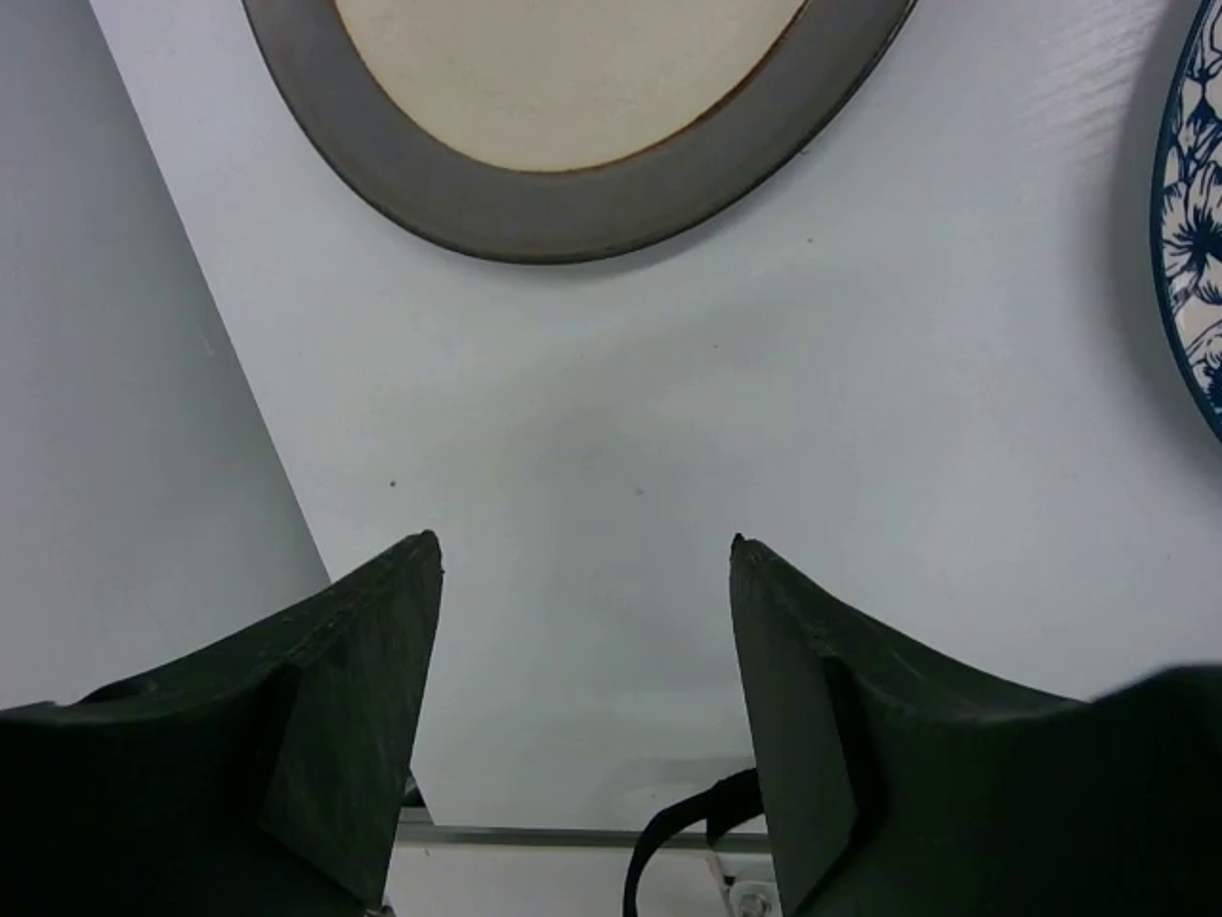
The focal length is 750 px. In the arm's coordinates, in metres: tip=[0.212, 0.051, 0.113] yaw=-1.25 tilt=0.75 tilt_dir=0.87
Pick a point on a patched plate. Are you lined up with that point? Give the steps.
Patched plate: pixel (1186, 209)
Going straight down, the gripper lands at: (740, 441)
Gap right in the image ~ 0.107 m
Gap up in the image ~ 0.067 m
Image right, in the arm's axes = (cos(yaw), sin(yaw)) = (cos(-1.25), sin(-1.25)) = (0.315, -0.949)
Image up, in the arm's axes = (-sin(yaw), cos(yaw)) = (0.949, 0.315)
Move = gap right * image right + gap up * image up = 0.107 * (0.315, -0.949) + 0.067 * (0.949, 0.315) = (0.097, -0.080) m
New position = tip + move = (0.212, 0.051) + (0.097, -0.080) = (0.309, -0.029) m
Distance to move = sqrt(0.097**2 + (-0.080)**2) = 0.126 m
Lined up (within 0.02 m)? 0.126 >= 0.02, so no
